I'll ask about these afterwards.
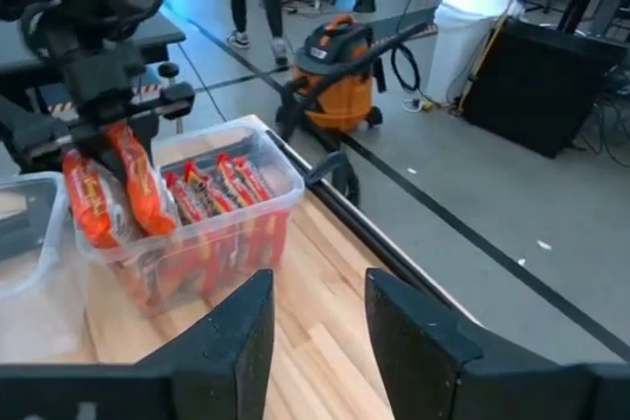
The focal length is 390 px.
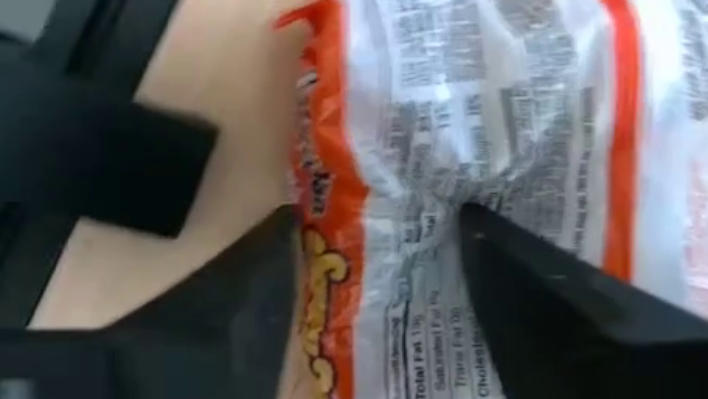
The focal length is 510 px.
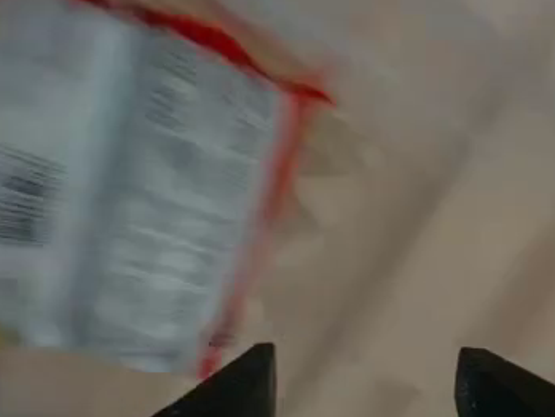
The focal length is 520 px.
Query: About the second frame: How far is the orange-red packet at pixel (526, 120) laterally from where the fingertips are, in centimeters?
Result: right 2 cm
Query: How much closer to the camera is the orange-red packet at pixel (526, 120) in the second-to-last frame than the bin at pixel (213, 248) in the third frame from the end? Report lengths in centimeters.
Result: 38 cm
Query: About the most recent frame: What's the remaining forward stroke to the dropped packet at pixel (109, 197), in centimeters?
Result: 11 cm
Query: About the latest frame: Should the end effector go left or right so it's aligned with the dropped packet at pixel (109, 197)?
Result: left
